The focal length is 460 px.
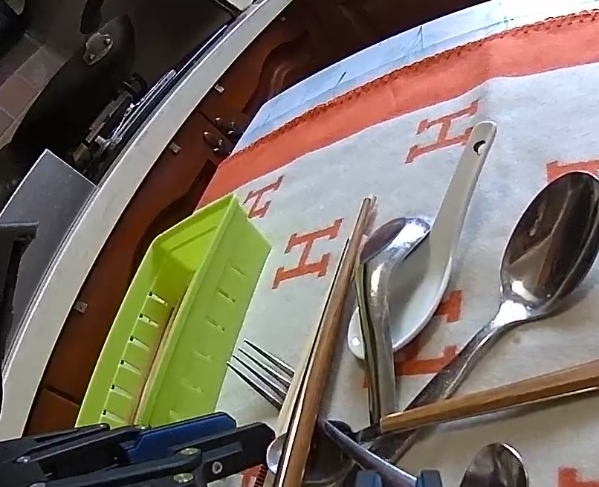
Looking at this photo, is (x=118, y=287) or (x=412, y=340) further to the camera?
(x=118, y=287)

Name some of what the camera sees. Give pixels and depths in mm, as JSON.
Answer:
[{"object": "steel handle", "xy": [376, 459], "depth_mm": 152}]

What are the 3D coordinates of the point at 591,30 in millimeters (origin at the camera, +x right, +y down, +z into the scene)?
(191, -172, 255)

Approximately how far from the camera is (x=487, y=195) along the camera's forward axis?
0.214 m

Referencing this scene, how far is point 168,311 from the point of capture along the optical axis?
14.49 inches

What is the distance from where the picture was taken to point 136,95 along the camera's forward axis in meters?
0.785

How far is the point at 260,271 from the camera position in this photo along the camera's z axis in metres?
0.312

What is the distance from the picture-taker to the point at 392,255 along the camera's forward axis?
199 millimetres

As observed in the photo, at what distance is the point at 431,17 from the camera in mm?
782

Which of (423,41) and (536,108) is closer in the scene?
(536,108)

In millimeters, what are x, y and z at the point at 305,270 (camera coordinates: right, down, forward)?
(4, 16, 277)

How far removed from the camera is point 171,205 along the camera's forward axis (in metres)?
0.574

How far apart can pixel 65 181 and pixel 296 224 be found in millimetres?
358

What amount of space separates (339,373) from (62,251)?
1.230 feet

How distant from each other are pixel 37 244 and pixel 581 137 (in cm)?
52.7

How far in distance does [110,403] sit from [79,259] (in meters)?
0.201

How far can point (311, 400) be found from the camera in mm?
189

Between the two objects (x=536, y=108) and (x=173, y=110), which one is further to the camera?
(x=173, y=110)
